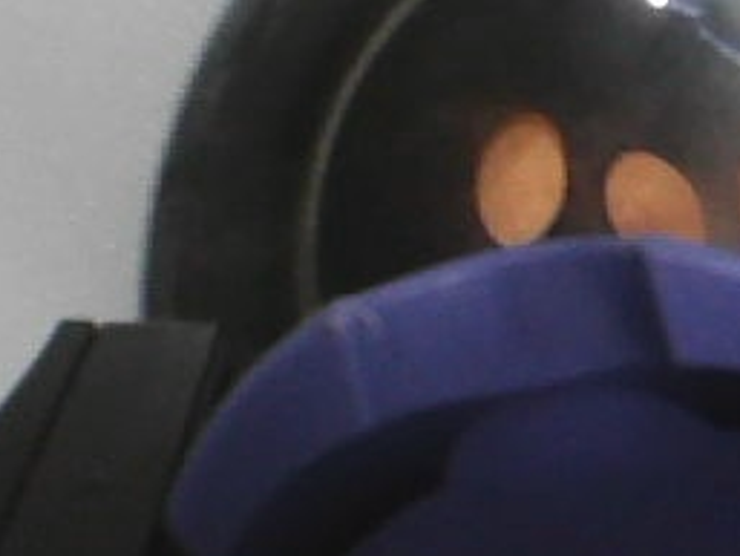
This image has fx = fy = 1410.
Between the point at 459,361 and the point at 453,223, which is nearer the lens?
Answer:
The nearer one is the point at 459,361.
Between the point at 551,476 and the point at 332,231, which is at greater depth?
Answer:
The point at 332,231 is more distant.
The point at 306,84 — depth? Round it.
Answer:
Approximately 26 cm.
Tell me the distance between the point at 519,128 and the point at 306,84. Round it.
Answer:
Roughly 5 cm.
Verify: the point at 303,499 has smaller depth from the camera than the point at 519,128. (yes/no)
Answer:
Yes.
